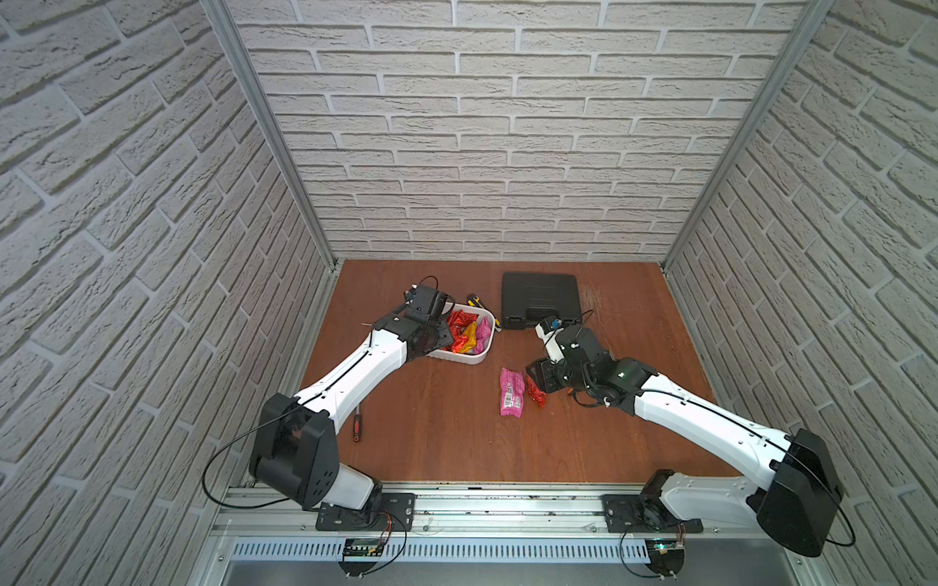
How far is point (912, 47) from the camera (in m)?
0.554
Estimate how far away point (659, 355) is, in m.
1.008
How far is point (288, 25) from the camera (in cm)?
74.4
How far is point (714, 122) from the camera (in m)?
0.889
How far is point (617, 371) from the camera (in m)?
0.583
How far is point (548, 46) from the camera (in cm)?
76.4
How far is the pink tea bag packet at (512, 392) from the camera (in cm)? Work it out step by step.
Actual span ≈ 11.8 cm
Edges: (512, 368), (512, 416)
Apparent span = 416 - 368 = 48 px
Focal length ≈ 350 px
Depth = focal length · actual span / apparent span = 350 · 11.8 / 48 = 86.0 cm
